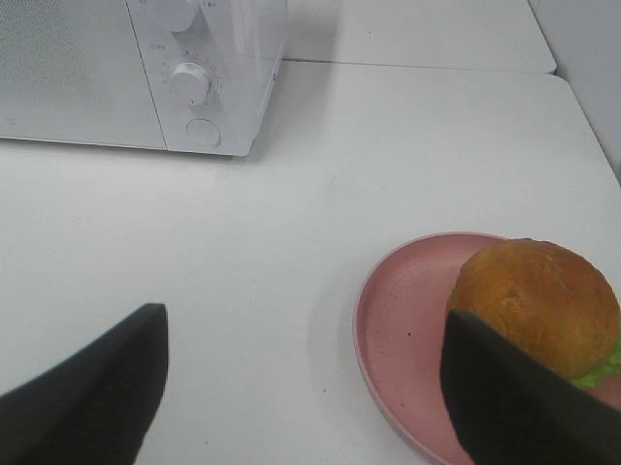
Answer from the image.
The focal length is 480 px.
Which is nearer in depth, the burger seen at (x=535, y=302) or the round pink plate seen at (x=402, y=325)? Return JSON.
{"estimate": "burger"}
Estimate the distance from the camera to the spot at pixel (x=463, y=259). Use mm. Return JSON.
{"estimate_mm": 432}
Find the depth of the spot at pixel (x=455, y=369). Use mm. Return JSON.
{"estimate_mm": 110}
